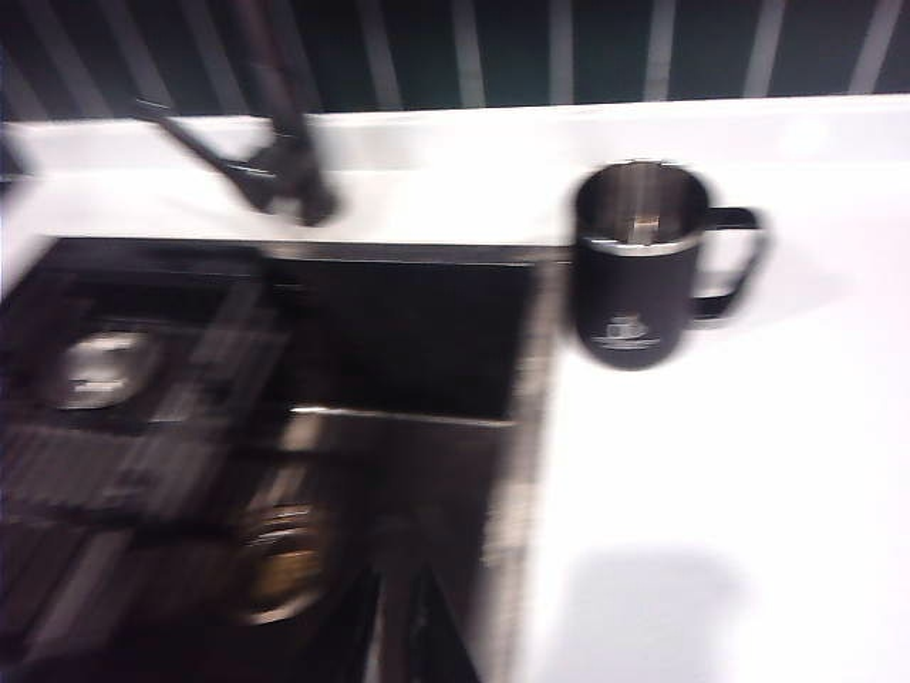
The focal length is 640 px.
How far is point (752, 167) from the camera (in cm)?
55.4
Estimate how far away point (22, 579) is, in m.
0.45
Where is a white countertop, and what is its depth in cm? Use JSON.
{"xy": [740, 470], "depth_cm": 37.0}
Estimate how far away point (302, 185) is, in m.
0.56
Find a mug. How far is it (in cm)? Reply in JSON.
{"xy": [640, 263], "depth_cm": 35.4}
